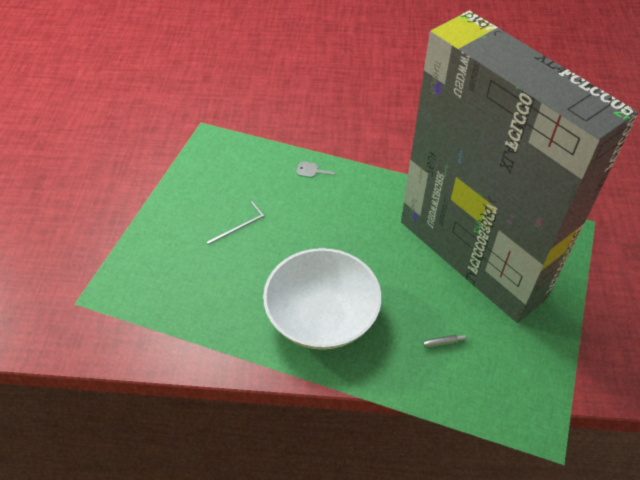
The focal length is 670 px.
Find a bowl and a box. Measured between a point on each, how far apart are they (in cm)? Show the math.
Bowl: pixel (322, 298), depth ≈ 78.3 cm
Box: pixel (506, 160), depth ≈ 64.3 cm
Difference in the image plane ≈ 22.9 cm
Depth difference = 78.3 − 64.3 = 14.0 cm
Total distance = √(difference in the image plane² + depth difference²) = √(22.9² + 14.0²) = 26.8 cm
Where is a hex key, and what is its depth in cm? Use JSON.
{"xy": [240, 226], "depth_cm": 85.2}
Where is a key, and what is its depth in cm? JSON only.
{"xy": [310, 170], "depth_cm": 91.5}
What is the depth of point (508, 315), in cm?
77.2
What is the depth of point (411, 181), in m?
0.792
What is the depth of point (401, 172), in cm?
91.8
